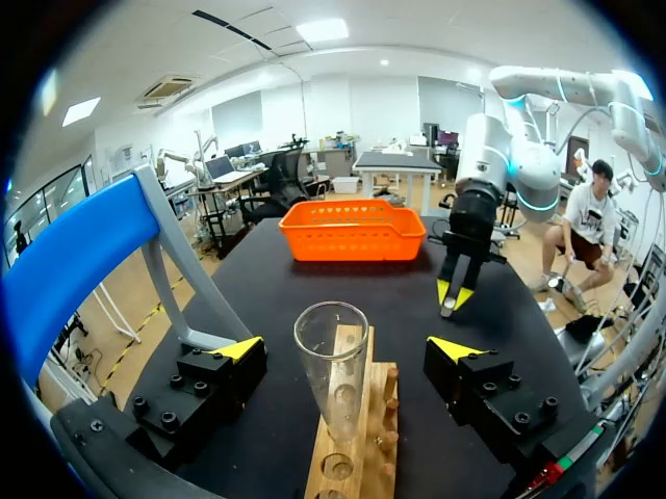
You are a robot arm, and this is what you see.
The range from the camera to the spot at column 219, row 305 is 0.21m.
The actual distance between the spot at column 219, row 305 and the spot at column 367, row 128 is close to 5.14m.
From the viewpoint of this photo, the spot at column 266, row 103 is 4.20m away.
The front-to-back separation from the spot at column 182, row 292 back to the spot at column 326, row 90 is 2.29m.
